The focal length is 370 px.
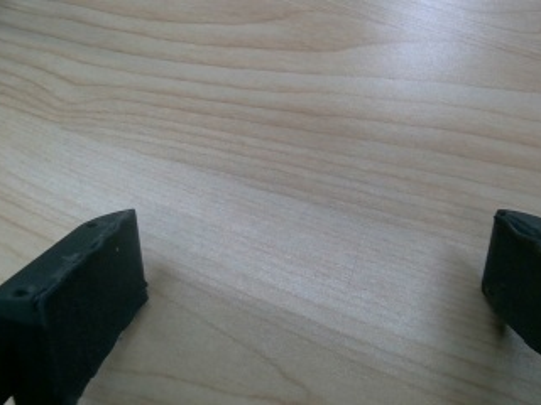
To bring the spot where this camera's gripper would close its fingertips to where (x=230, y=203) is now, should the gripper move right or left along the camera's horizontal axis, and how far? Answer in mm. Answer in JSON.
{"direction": "left", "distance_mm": 24}

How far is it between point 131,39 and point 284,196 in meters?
0.090

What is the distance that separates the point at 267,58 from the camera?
13.5 centimetres

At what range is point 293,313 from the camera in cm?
9.3

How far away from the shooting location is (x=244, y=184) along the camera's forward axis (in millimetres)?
111

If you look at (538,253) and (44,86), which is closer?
(538,253)

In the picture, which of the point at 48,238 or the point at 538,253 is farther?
the point at 48,238

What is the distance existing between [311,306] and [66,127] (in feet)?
0.322

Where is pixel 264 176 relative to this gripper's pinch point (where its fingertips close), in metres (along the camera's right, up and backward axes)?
(-0.014, 0.014, 0.000)

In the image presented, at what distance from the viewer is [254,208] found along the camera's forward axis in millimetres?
107

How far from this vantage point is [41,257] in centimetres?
6.5

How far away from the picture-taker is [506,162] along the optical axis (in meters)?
0.111

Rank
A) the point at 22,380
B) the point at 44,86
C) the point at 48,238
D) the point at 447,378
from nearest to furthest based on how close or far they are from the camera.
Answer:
the point at 22,380, the point at 447,378, the point at 48,238, the point at 44,86

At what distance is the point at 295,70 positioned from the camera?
13.2 cm

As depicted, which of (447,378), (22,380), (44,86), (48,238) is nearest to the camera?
(22,380)

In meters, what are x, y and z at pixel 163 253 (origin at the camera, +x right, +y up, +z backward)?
(-0.029, -0.014, -0.102)

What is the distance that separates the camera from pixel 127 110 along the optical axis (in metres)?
0.126

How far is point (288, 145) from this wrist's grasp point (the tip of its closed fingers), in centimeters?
2.6

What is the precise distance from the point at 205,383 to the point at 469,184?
0.301ft

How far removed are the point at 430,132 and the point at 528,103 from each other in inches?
1.49

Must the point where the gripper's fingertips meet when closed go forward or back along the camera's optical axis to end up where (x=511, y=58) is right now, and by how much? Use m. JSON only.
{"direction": "forward", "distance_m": 0.019}

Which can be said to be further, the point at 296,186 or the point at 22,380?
the point at 296,186

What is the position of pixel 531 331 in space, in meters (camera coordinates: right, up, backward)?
(0.051, -0.025, -0.069)

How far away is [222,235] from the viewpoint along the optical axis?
4.09 inches

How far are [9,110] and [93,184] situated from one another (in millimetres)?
47

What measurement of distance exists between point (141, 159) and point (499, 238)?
100 mm

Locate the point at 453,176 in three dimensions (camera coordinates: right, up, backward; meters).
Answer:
(0.056, 0.008, -0.110)
